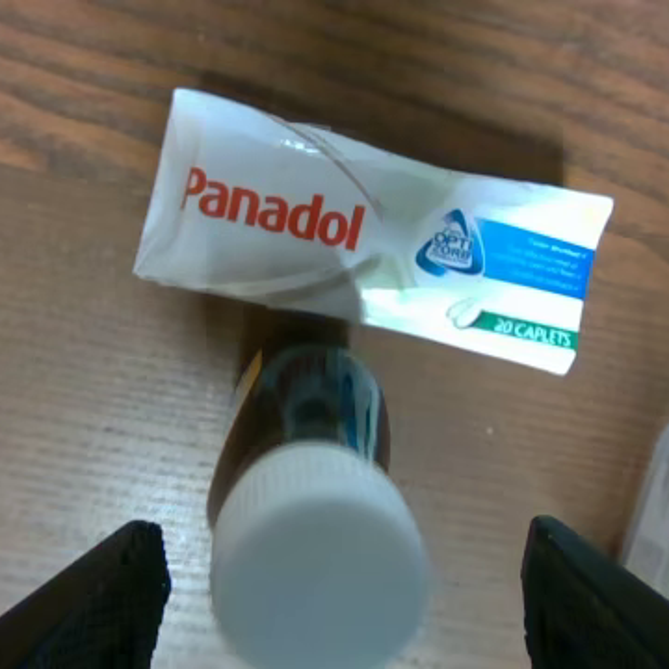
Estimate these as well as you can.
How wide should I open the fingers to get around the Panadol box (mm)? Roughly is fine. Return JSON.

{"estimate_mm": 43}

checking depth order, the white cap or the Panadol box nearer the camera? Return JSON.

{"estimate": "white cap"}

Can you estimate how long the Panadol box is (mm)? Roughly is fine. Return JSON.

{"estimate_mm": 118}

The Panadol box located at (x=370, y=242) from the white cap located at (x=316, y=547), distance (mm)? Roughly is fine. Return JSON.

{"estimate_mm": 91}

